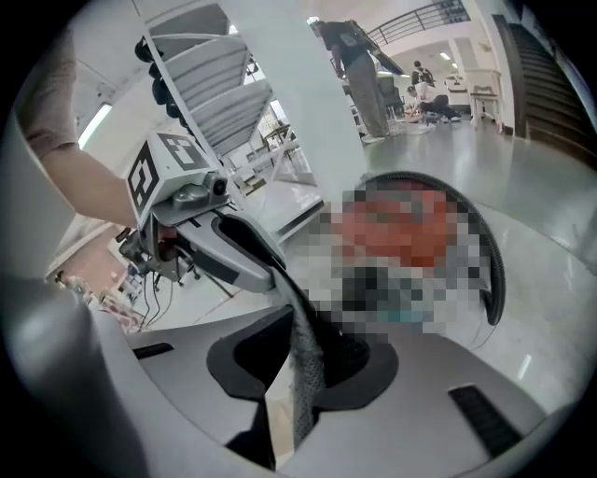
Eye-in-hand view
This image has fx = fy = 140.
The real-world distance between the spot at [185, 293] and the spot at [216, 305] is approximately 705 millimetres.
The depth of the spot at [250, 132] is 1470 millimetres.
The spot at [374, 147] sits 1180 millimetres from the camera.
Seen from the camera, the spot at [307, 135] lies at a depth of 607 millimetres.
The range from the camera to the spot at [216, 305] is 871 millimetres.
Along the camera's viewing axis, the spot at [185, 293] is 1175 millimetres out.
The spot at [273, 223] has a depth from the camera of 998 millimetres.
